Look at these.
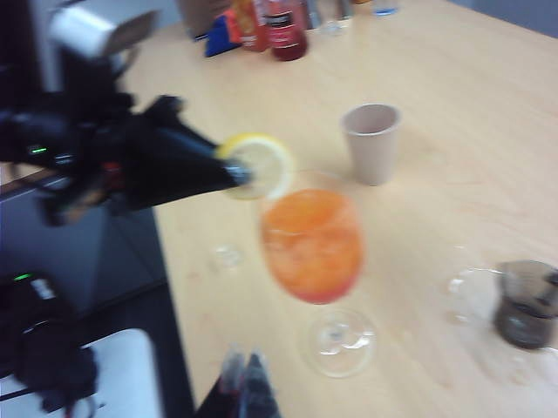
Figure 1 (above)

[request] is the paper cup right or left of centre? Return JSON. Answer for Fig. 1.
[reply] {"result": "right"}
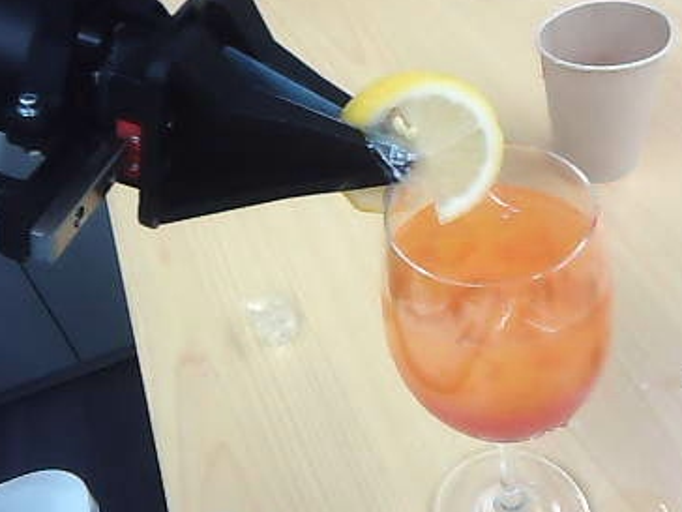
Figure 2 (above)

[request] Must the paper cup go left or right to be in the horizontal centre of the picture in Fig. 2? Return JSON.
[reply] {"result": "left"}
